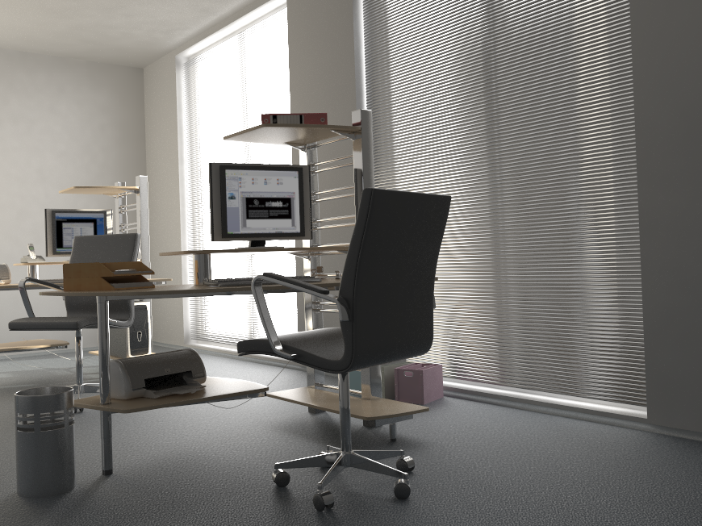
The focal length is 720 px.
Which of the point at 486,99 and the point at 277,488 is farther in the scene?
the point at 486,99

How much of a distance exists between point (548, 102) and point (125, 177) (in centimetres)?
510

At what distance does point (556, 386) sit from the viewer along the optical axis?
3.77 m

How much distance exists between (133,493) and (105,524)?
12.3 inches

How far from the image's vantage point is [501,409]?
3.85 metres

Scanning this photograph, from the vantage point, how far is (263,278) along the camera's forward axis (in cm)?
247

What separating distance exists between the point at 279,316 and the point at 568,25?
3203 mm

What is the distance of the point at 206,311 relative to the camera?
6806mm

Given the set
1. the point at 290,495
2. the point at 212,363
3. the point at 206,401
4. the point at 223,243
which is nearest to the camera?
the point at 290,495

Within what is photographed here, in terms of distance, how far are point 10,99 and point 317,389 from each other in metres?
4.87

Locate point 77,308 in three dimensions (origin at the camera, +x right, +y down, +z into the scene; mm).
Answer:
(-1763, 293, 4564)

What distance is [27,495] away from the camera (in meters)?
2.58

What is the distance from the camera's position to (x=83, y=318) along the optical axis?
4039mm

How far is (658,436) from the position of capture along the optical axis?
319cm

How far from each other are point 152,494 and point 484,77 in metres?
2.84

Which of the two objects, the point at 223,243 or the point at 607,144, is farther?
the point at 223,243

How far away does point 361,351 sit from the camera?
2318 millimetres

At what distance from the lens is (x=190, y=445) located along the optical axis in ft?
10.7

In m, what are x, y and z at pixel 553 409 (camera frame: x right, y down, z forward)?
(1.03, 0.75, 3.70)

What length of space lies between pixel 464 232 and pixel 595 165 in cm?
92

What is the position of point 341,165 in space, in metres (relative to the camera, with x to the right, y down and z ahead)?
(-0.05, -0.50, 3.68)

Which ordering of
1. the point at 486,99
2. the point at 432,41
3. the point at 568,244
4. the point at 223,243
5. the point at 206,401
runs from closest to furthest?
the point at 206,401 → the point at 568,244 → the point at 486,99 → the point at 432,41 → the point at 223,243

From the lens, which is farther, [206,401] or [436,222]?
[206,401]
